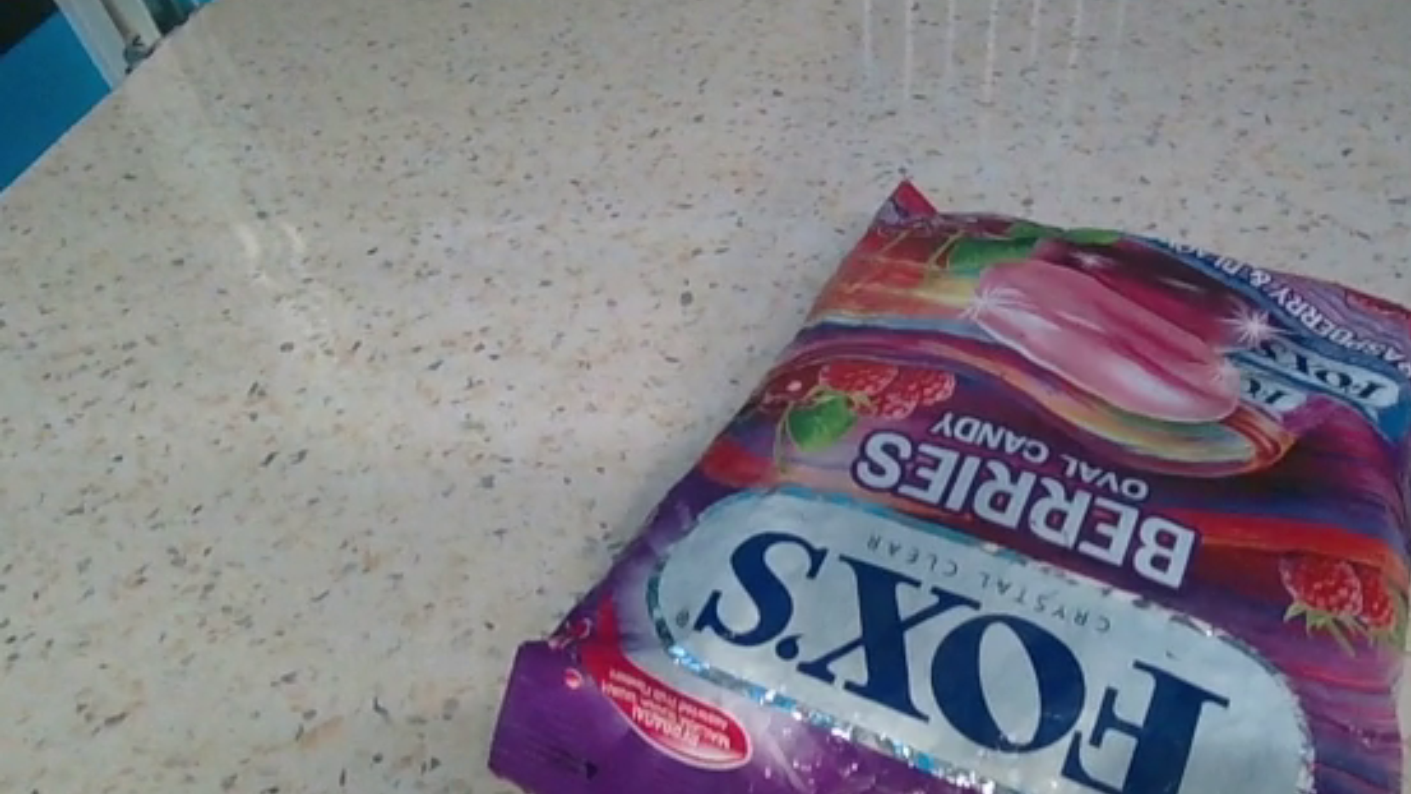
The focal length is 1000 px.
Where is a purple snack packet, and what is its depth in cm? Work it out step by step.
Position in the image: (1024, 591)
Edges: (629, 549), (1399, 741)
Size in pixels = sqrt((1399 - 629)**2 + (741 - 549)**2) = 794 px
True size ~ 11.9 cm
Depth = focal length * true size / size in pixels = 1000 * 11.9 / 794 = 15.0 cm
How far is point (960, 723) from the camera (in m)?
0.139
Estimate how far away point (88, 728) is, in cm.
17.6
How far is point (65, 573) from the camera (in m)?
0.201
